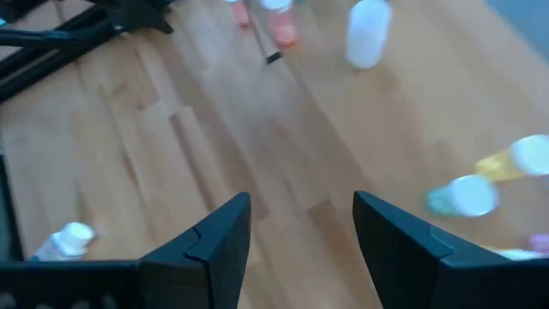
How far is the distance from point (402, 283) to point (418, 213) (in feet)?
0.627

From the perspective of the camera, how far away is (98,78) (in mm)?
521

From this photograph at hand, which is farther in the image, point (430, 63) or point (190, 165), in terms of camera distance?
point (190, 165)

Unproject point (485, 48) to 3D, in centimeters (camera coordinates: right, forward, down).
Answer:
(19.7, 26.3, -10.1)

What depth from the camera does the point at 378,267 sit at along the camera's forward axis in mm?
85

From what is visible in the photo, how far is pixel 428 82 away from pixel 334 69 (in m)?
0.090

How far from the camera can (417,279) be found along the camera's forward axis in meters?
0.066

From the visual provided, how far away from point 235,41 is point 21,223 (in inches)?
19.12

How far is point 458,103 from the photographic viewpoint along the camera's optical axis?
256 mm

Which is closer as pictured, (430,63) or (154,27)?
(430,63)

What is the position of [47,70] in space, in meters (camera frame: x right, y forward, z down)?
(-0.455, 0.537, -0.164)

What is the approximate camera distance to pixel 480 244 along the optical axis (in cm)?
22.7

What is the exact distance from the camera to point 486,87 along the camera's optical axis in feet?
0.835

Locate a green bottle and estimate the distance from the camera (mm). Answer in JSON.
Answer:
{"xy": [460, 196], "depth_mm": 184}

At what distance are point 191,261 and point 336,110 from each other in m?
0.239

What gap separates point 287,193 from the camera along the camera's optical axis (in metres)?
0.412

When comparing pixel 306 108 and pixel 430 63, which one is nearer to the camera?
pixel 430 63

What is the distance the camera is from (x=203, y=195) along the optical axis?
1.419 feet
